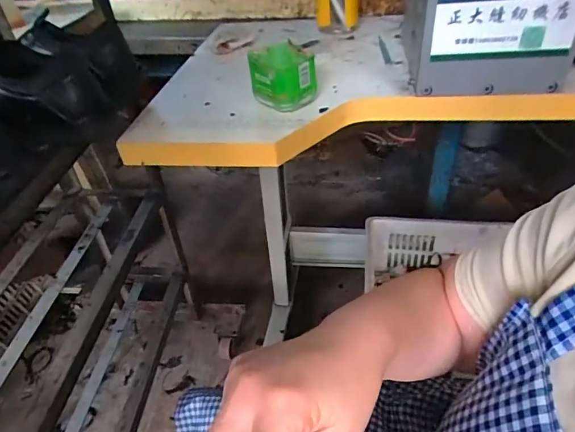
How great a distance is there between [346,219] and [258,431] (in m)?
1.63

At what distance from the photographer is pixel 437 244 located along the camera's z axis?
106.9 cm

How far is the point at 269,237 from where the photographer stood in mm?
1107

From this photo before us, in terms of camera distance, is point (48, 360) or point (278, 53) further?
point (48, 360)

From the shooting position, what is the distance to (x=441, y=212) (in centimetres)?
176.7

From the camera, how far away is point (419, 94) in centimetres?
58.7

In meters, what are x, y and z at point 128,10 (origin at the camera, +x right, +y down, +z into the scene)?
(-0.502, -0.647, 1.293)

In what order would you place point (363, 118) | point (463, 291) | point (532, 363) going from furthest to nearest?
point (363, 118)
point (463, 291)
point (532, 363)

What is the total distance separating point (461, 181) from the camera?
165.1cm

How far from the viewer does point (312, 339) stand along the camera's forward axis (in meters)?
0.25

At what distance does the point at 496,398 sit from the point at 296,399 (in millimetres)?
135

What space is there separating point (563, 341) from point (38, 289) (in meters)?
1.43

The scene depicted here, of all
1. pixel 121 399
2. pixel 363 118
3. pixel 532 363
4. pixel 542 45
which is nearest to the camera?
pixel 532 363

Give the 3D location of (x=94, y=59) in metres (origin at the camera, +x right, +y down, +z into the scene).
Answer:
(-0.290, -0.234, 0.614)

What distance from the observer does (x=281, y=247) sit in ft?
3.73

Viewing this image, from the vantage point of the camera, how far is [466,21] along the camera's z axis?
50.0 cm

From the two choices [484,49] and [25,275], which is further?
[25,275]

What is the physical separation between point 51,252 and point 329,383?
50.85 inches

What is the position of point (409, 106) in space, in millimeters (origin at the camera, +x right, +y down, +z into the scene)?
(177, -159, 596)

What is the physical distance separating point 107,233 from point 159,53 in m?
0.61

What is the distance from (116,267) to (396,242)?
0.71 metres

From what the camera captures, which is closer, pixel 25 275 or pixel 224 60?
pixel 224 60

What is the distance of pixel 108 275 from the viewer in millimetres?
672
